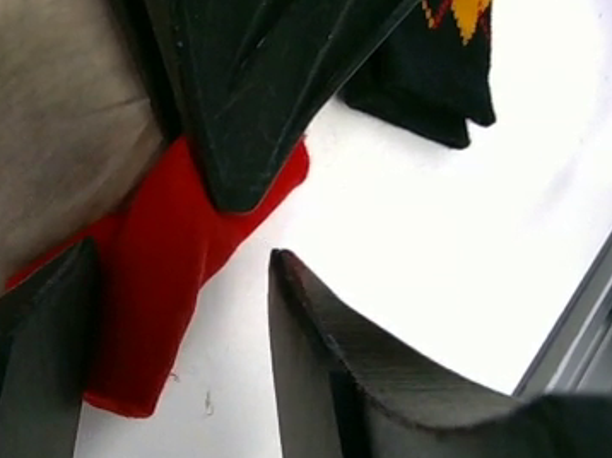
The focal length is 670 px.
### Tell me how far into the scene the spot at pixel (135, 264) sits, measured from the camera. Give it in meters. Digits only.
0.150

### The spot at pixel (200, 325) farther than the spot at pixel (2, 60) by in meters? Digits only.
0.044

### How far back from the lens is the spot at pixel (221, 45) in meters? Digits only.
0.128

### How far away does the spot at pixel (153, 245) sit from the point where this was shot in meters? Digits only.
0.150

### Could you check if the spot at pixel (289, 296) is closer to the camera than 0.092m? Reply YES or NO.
NO

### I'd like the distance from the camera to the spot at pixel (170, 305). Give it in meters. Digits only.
0.151

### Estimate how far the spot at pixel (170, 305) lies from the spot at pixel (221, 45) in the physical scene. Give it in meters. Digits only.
0.060

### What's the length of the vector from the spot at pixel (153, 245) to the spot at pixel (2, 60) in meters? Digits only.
0.055

